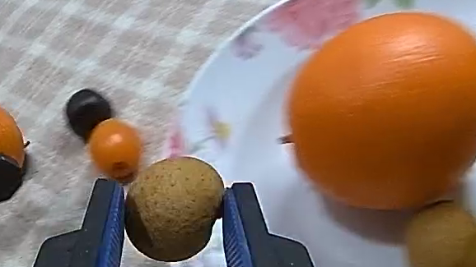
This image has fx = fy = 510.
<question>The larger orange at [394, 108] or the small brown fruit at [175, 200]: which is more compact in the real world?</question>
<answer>the small brown fruit</answer>
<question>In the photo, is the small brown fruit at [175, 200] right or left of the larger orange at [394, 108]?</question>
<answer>left</answer>
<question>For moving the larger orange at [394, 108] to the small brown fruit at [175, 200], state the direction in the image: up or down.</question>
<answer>down</answer>
